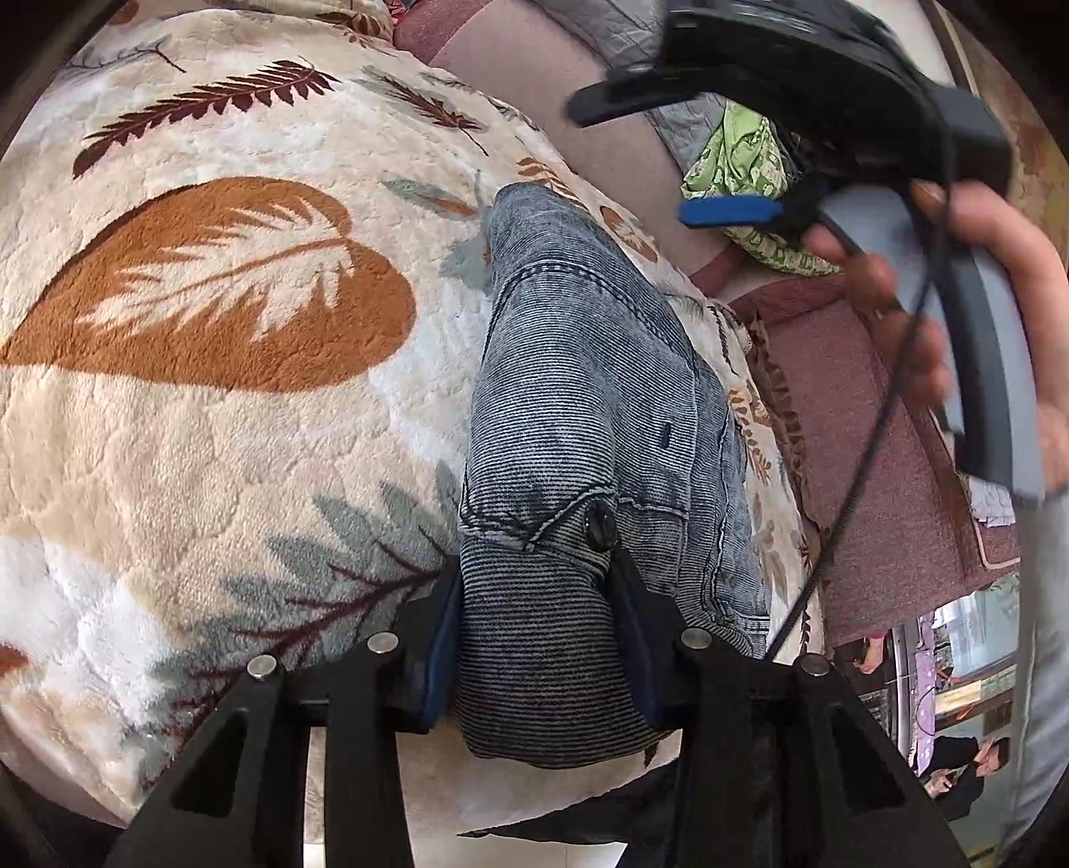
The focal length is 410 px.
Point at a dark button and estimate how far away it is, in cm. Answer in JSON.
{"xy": [602, 535], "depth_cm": 10.8}
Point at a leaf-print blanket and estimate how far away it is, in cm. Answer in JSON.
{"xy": [246, 306], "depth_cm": 9.8}
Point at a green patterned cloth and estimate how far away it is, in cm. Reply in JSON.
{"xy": [740, 157], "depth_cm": 44.2}
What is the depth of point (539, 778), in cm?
11.7
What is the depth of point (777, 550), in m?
0.394
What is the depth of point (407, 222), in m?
0.175
